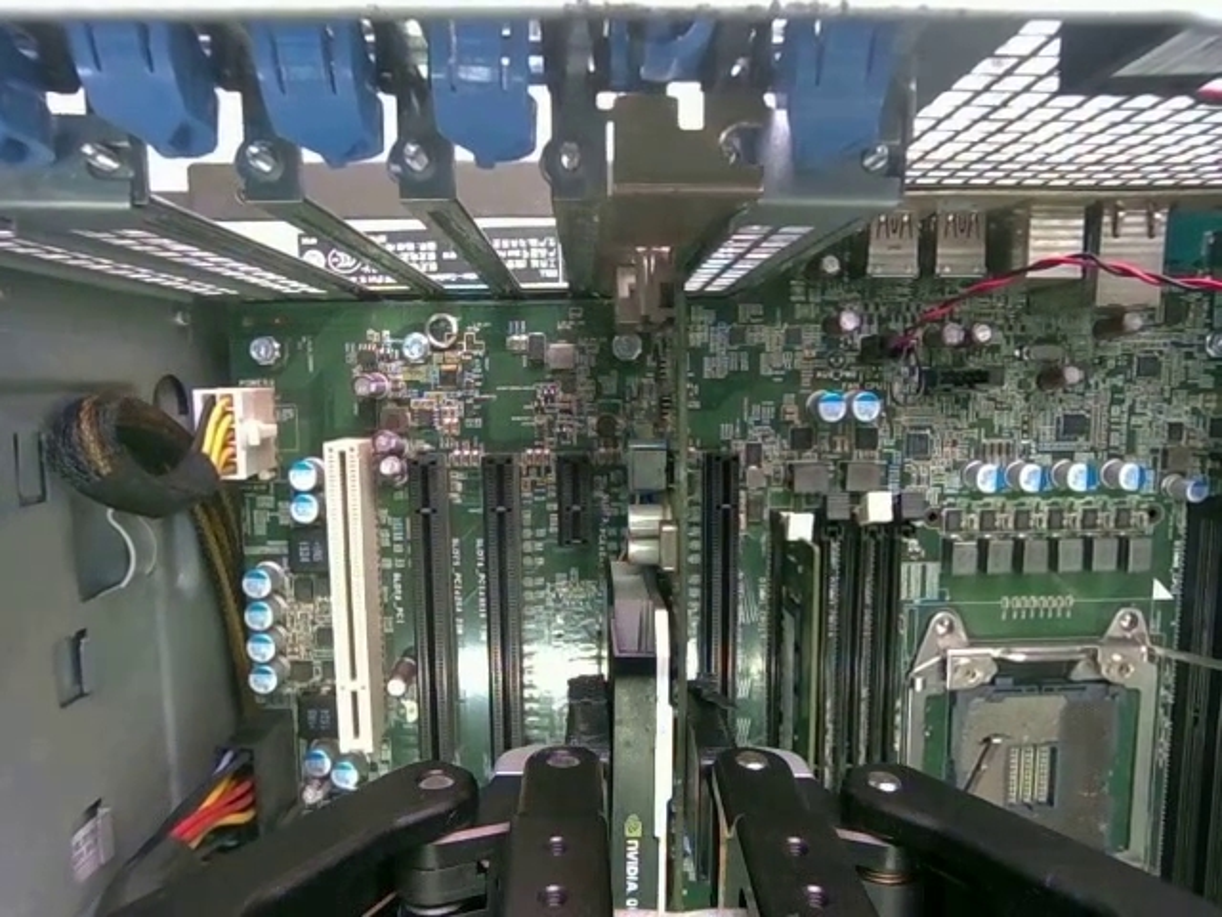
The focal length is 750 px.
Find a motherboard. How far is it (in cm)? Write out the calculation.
Location: (902, 553)
Edge pixels: (246, 619), (1182, 557)
Size in pixels = √((1182 − 246)² + (619 − 557)²) = 938 px
Actual size ≈ 27.1 cm
Distance = focal length × actual size / size in pixels = 750 × 27.1 / 938 = 21.7 cm
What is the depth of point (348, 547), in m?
0.204
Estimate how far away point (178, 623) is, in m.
0.192
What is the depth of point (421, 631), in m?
0.214
